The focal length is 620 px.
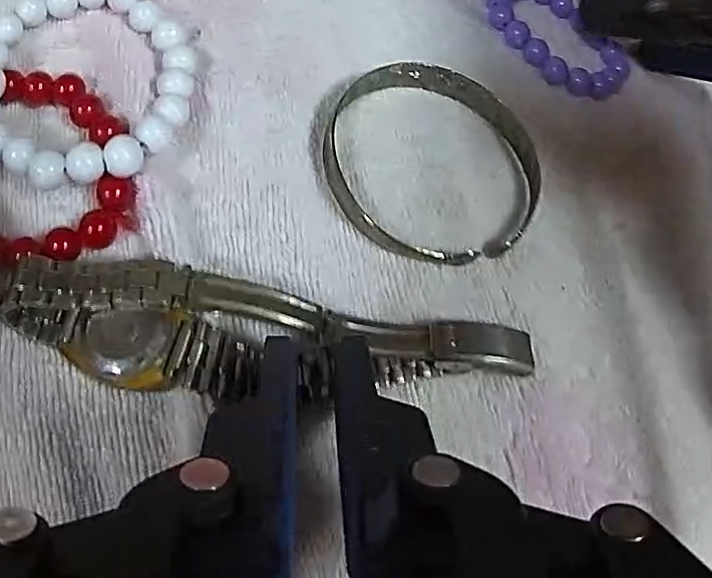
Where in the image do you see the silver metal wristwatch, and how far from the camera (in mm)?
[144,335], 128 mm

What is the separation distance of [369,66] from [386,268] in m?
0.066

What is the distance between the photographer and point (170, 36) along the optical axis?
157 millimetres

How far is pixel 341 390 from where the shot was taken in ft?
0.359

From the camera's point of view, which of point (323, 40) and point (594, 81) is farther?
point (594, 81)

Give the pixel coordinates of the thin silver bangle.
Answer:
[432, 165]

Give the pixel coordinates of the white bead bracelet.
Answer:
[85,83]

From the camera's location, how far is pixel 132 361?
12.5 centimetres

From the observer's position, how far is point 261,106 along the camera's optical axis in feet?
0.530

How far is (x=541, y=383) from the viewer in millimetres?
152

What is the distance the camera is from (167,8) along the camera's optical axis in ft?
0.545

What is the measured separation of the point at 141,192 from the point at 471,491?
0.106m

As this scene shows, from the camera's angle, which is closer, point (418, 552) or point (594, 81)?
point (418, 552)

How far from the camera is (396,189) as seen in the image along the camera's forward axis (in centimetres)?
16.4

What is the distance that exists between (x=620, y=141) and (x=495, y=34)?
5.9cm

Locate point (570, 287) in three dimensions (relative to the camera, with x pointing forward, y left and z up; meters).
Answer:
(0.167, -0.061, -0.001)

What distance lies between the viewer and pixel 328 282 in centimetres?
14.8

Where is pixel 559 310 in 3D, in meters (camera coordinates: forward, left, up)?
(0.163, -0.056, -0.007)

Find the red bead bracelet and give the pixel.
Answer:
(99, 230)

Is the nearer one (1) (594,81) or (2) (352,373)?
(2) (352,373)

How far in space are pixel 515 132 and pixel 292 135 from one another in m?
0.071
